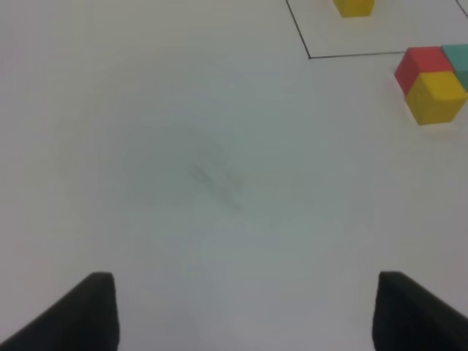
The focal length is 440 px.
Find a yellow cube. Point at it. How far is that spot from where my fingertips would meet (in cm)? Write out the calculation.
Where the fingertips would meet: at (250, 286), depth ≈ 12.4 cm
Yellow cube: at (436, 96), depth ≈ 42.1 cm
Forward = object depth - fingertip depth = 42.1 - 12.4 = 29.7 cm
Right of the fingertips ≈ 18.3 cm
Down from the fingertips ≈ -10.7 cm
Distance = √(forward² + right² + down²) = √(29.7² + 18.3² + (-10.7)²) = 36.5 cm
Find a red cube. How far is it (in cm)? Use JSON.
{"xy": [420, 60], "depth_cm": 44.2}
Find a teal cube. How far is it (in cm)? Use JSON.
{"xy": [455, 53], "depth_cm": 44.5}
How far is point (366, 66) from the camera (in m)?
0.478
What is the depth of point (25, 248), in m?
0.330
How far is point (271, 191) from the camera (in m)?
0.379
